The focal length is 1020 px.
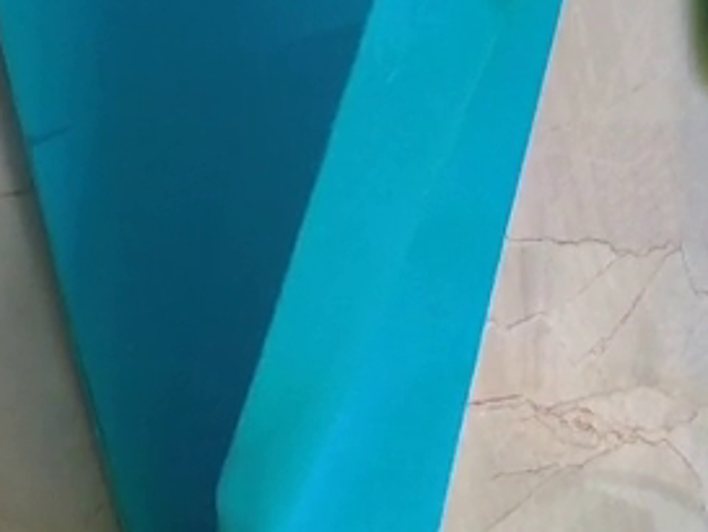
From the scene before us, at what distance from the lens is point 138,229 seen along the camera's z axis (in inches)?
3.14

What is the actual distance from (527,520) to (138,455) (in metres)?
0.088

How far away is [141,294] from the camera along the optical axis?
81 mm

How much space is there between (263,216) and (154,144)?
0.011 metres

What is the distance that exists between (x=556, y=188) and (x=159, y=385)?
0.088 metres

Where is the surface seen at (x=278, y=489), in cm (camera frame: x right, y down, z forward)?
(-0.7, 2.2, 9.9)

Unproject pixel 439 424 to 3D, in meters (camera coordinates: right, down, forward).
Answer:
(0.010, 0.019, 0.125)

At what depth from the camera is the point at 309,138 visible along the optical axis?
83 mm

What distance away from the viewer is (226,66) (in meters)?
0.078

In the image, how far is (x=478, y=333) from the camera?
5.16 inches

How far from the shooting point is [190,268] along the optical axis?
82 mm

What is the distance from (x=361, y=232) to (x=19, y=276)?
0.035 metres

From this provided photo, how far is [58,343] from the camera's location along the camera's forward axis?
81 mm

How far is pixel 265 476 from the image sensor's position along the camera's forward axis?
0.095 m

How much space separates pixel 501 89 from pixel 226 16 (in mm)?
59

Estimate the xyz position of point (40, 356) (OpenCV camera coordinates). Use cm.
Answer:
(-2.5, 0.7, 7.9)

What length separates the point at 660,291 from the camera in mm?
196
